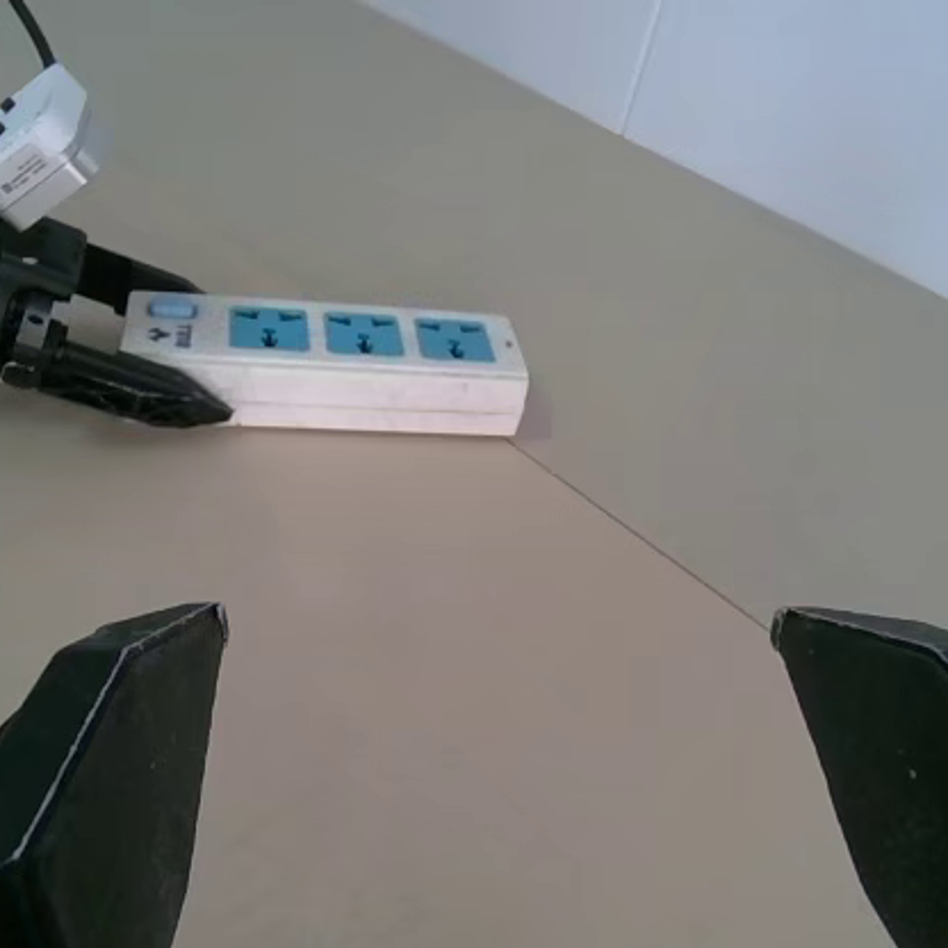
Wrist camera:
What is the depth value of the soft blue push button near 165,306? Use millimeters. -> Roughly 383 millimeters
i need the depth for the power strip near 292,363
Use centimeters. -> Roughly 37.1 centimeters
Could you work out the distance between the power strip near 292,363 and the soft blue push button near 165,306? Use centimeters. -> Roughly 6.3 centimeters
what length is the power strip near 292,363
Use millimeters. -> Roughly 163 millimeters
